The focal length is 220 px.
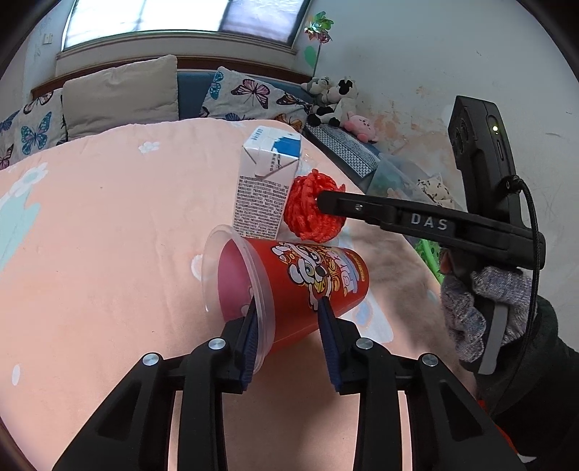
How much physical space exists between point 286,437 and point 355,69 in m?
1.661

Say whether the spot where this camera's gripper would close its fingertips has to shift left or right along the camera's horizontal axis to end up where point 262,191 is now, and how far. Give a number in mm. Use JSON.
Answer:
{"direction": "left", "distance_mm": 19}

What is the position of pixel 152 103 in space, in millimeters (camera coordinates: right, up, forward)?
(-603, 636, 698)

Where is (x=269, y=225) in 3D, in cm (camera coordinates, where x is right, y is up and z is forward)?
(-1.6, 1.7, 18.2)

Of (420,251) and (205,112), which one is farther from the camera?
(205,112)

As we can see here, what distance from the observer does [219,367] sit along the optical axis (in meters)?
0.067

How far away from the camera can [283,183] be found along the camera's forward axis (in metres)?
0.154

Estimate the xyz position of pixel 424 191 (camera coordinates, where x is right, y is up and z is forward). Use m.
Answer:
(0.565, 0.229, 0.788)

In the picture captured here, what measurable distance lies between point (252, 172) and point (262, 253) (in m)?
0.069

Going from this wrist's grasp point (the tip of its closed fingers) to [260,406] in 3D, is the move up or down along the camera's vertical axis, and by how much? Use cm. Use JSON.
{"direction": "down", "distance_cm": 7.6}

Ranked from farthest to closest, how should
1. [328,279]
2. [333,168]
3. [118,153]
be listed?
[333,168] > [118,153] > [328,279]

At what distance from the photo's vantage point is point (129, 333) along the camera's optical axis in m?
0.127

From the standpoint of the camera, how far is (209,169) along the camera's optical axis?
0.963 feet

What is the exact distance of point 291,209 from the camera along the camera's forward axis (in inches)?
7.13

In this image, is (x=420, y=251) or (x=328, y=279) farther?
(x=420, y=251)

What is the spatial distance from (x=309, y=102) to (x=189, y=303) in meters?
1.415

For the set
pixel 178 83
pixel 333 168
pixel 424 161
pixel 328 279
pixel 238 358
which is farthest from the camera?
pixel 424 161

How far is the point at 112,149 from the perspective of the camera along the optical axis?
26.6 centimetres

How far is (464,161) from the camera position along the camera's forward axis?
0.403ft

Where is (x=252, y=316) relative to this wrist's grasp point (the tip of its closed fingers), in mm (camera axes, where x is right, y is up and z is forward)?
(-16, 4, -37)

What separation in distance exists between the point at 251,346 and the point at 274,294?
29 millimetres

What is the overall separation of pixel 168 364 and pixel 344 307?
11.5 cm

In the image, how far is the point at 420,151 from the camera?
0.931 meters

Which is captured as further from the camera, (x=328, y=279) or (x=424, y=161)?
(x=424, y=161)

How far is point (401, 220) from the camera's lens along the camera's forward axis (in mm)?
111

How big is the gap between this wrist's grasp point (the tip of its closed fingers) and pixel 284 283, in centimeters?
2.8

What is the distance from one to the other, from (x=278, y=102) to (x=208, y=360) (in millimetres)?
1256
